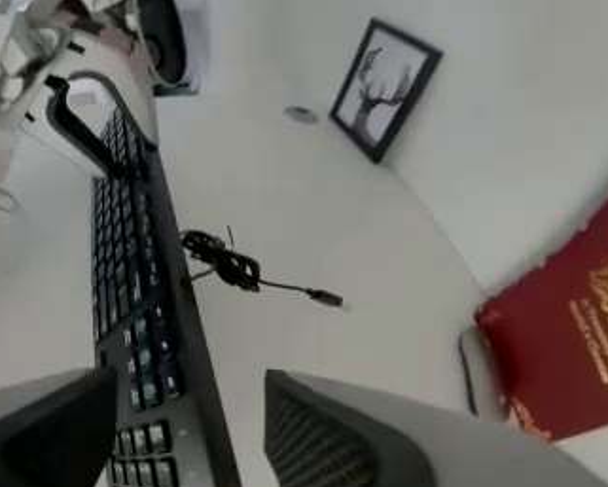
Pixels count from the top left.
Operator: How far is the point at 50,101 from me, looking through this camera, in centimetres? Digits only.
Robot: 14.3
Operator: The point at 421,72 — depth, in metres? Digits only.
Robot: 0.400
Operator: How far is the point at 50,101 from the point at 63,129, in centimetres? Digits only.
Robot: 2.7
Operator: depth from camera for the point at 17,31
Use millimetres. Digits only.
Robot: 87
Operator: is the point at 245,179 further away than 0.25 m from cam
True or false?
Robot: True.
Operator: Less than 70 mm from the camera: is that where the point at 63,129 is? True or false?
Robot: False.
